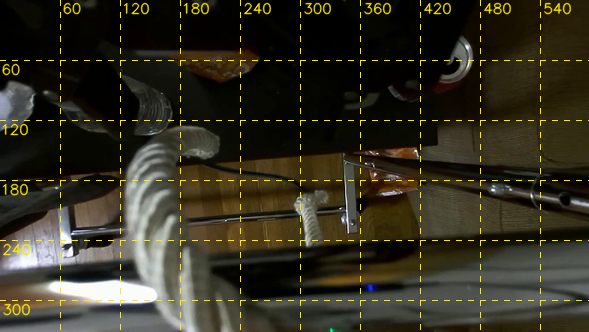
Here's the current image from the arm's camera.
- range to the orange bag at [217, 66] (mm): 414
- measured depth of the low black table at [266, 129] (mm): 483
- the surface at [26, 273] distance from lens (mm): 84
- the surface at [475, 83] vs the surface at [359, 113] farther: surface at [475, 83]
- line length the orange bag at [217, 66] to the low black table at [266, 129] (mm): 112
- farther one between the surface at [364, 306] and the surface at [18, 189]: surface at [18, 189]
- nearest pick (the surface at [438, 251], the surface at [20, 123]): surface at [438, 251]
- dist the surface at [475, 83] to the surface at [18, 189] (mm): 701
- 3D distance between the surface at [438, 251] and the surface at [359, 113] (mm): 413
